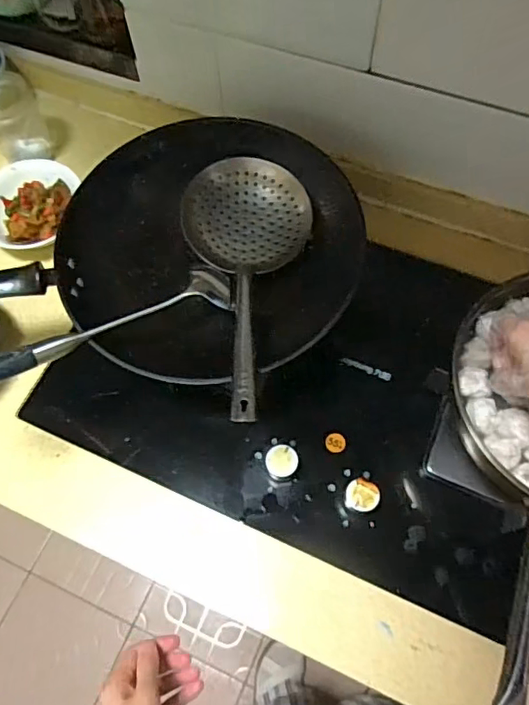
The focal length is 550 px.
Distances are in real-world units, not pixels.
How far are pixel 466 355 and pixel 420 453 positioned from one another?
145 millimetres

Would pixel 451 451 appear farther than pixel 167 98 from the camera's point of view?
No

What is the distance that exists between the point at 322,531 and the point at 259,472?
97 mm

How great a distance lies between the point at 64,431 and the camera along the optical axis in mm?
670

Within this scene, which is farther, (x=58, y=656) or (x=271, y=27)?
(x=58, y=656)

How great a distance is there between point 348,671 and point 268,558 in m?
0.139

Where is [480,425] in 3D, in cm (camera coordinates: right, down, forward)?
(20.7, 7.0, 52.4)

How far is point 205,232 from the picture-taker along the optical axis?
0.644m

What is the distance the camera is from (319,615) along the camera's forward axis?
594 mm

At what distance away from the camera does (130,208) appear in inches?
24.88

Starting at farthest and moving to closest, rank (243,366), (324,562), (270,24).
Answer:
1. (270,24)
2. (324,562)
3. (243,366)

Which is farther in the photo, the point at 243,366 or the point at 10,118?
the point at 10,118

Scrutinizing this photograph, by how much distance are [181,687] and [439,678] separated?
10.24 inches

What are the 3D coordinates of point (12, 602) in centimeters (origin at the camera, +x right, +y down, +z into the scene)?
(-62.8, 62.3, 136.0)

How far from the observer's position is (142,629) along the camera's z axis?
1.334m

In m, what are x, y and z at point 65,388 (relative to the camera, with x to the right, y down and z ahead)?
(-0.245, 0.044, 0.674)

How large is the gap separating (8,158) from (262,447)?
1.878ft

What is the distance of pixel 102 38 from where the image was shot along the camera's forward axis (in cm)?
78.7

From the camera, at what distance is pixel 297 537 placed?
0.618m

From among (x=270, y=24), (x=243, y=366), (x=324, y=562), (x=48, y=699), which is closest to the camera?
(x=243, y=366)

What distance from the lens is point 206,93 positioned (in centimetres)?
80.2

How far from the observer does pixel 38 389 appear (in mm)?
680

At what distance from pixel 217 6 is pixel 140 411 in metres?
0.570
